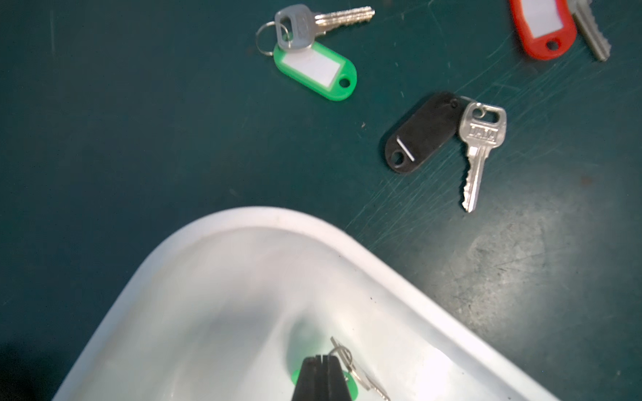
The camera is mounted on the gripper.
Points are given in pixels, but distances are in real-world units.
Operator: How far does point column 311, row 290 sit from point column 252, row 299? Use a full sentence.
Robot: Measured point to point, point column 252, row 299 and point column 311, row 290 are 3.1 centimeters apart.
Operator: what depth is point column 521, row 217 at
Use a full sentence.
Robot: The z-distance from the camera to point column 521, row 217 is 12.8 centimeters.
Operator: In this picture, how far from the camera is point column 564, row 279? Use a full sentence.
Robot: Point column 564, row 279 appears at a camera distance of 12.6 centimeters.
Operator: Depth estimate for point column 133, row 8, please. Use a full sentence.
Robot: In camera coordinates, point column 133, row 8 has a depth of 14.3 centimeters.
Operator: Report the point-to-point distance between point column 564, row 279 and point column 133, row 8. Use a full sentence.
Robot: Taking depth into account, point column 564, row 279 and point column 133, row 8 are 27.2 centimeters apart.
